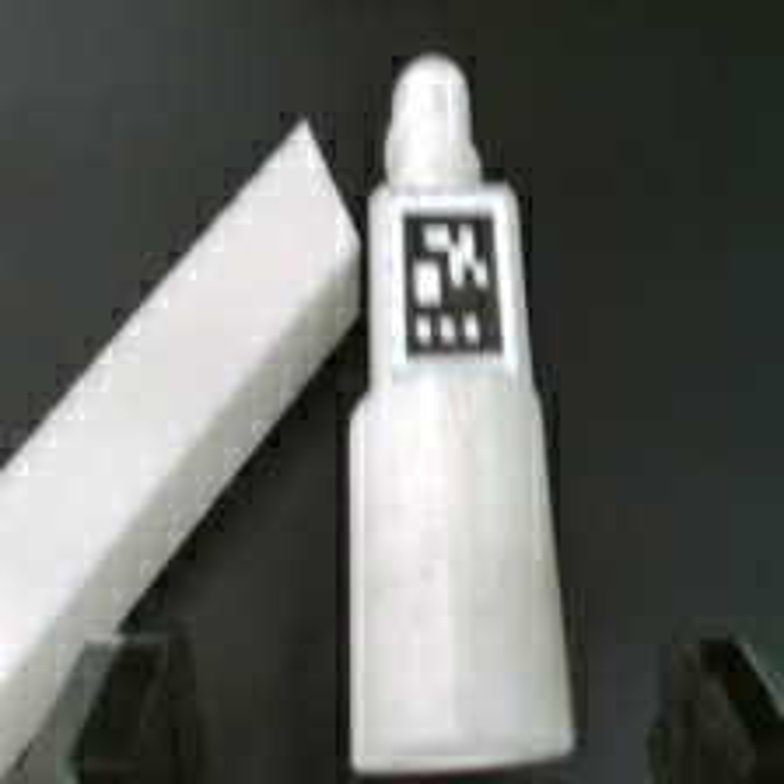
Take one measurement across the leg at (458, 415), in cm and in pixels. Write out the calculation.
Actual span ≈ 3.9 cm
Endpoints: (351, 417), (540, 414)
Apparent span = √((540 − 351)² + (417 − 414)²) = 189 px
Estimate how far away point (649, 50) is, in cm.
16.6
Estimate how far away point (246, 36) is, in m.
0.16
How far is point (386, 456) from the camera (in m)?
0.11
